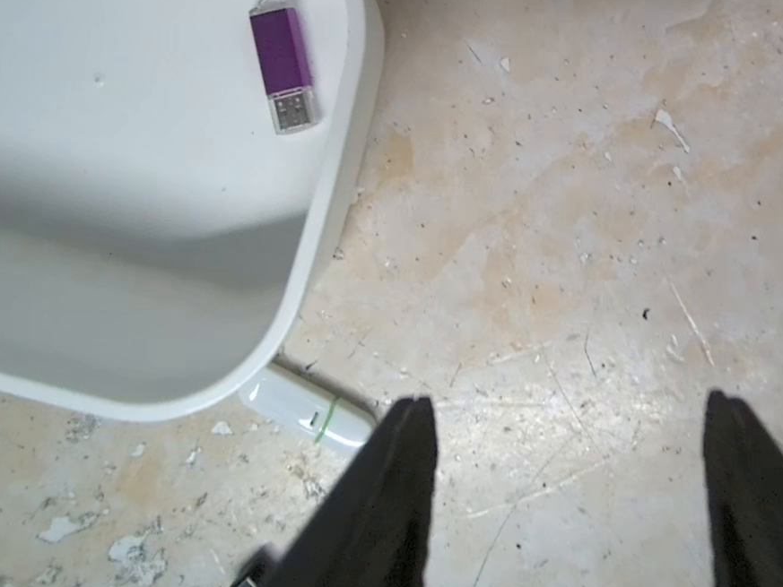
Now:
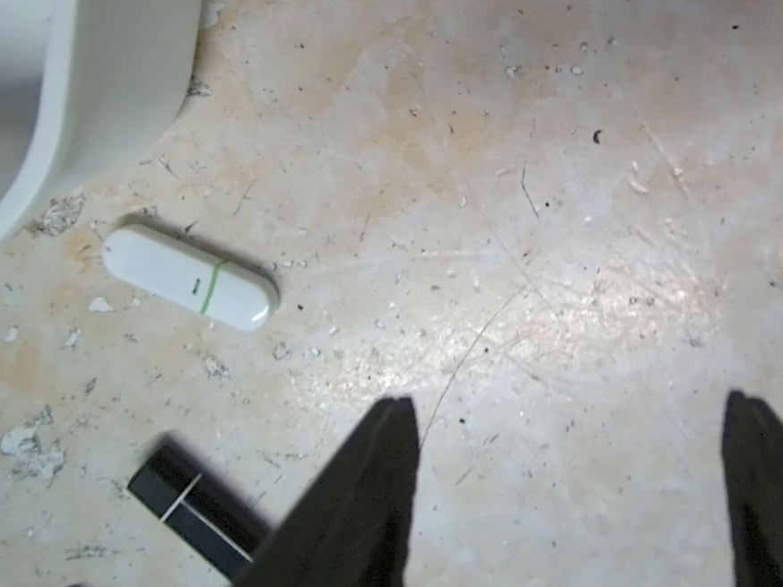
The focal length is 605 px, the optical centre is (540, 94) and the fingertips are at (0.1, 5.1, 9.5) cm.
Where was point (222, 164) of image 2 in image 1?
[345, 315]
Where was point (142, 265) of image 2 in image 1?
[266, 396]
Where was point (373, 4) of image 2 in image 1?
[482, 198]
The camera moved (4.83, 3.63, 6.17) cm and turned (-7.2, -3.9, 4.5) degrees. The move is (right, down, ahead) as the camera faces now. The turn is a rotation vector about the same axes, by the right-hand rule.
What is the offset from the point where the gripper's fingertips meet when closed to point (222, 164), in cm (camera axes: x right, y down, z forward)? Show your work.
In image 1: (345, 315)
Lens distortion: small
With the camera's turn undone = (345, 315) rotated by (7.2, 3.9, -4.5) degrees = (410, 241)
Parallax in x = 410 − 222 = 188 px
Pixels from centre = 410 − 540 = -130 px
Depth = (focal length × move right − pixels from centre × move ahead) ÷ parallax = (605 × 4.83 − (-130) × 6.17) ÷ 188 = (2922.15 − (-802.1)) ÷ 188 = 3724.25 ÷ 188 = 19.8 cm
Right of the camera = (x − centre x) × depth ÷ focal length = (222 − 540) × 19.8 ÷ 605 = -10.4 cm
Down from the camera = (y − centre y) × depth ÷ focal length = (164 − 94) × 19.8 ÷ 605 = 2.3 cm
From the fingertips = (right, down, depth) − fingertips = (-10.4, 2.3, 19.8) − (0.1, 5.1, 9.5) = (-10.5, -2.8, 10.3) cm
Between the fingers? no
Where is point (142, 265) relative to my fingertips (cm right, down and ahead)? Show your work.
In image 1: (266, 396)
Lens distortion: small
With the camera's turn undone = (266, 396) rotated by (7.2, 3.9, -4.5) degrees = (347, 317)
Parallax in x = 347 − 142 = 205 px
Pixels from centre = 347 − 540 = -193 px
Depth = (focal length × move right − pixels from centre × move ahead) ÷ parallax = (605 × 4.83 − (-193) × 6.17) ÷ 205 = (2922.15 − (-1190.81)) ÷ 205 = 4112.96 ÷ 205 = 20.1 cm
Right of the camera ≈ -13.4 cm
Down from the camera ≈ 5.3 cm
From the fingertips = (right, down, depth) − fingertips = (-13.4, 5.3, 20.1) − (0.1, 5.1, 9.5) = (-13.5, 0.2, 10.6) cm
Between the fingers? no
